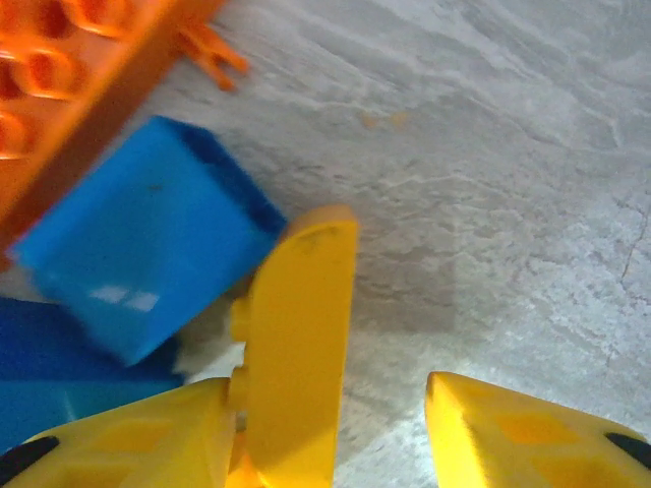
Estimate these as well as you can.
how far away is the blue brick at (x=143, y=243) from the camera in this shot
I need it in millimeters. 72 millimeters
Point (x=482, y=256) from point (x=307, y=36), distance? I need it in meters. 0.072 meters
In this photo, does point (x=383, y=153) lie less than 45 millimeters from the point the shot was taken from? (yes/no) no
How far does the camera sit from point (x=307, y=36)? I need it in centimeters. 9.5 centimeters
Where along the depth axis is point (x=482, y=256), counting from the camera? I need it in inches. 4.2 inches
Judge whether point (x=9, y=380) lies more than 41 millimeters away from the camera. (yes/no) yes
